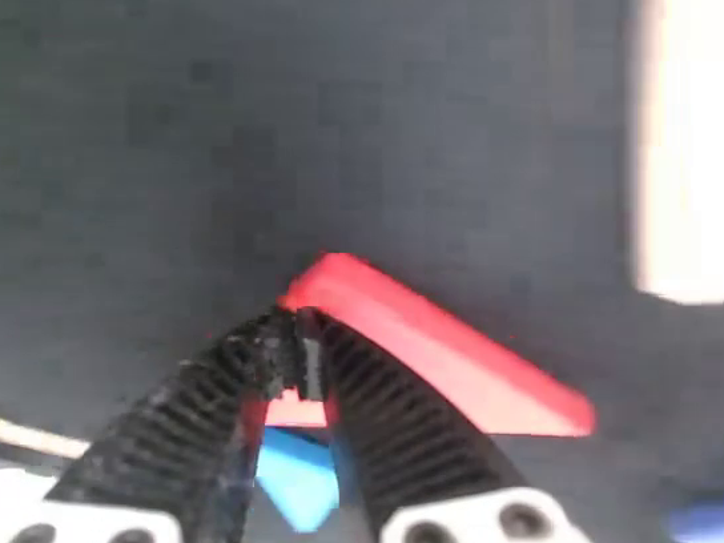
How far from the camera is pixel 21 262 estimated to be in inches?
5.31

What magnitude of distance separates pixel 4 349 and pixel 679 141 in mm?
165

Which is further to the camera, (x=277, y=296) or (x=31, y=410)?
(x=31, y=410)

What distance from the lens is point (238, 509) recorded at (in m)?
0.098

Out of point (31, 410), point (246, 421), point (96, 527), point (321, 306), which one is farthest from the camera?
point (31, 410)

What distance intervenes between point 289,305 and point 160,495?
0.051 meters

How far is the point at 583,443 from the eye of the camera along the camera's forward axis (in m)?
0.147

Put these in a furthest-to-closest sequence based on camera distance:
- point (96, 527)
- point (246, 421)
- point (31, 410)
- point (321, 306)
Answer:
1. point (31, 410)
2. point (321, 306)
3. point (246, 421)
4. point (96, 527)

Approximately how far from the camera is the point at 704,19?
0.246 ft

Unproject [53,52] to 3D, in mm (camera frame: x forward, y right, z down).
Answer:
(96, -50, -35)

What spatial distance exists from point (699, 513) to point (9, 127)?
0.182 metres

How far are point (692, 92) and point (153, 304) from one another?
11.2 cm

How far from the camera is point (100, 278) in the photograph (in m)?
0.134

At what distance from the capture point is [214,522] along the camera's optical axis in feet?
0.282

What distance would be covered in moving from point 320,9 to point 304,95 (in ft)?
0.046

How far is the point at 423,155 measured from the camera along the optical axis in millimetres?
99

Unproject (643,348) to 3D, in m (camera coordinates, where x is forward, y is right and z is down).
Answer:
(0.122, 0.056, 0.015)

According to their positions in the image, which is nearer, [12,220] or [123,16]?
[123,16]

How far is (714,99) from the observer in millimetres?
81

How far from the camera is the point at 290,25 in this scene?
3.41 inches

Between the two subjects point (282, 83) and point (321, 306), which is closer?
point (282, 83)

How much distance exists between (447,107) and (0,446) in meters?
0.198

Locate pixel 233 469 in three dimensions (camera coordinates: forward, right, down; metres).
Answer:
(0.093, -0.020, 0.030)
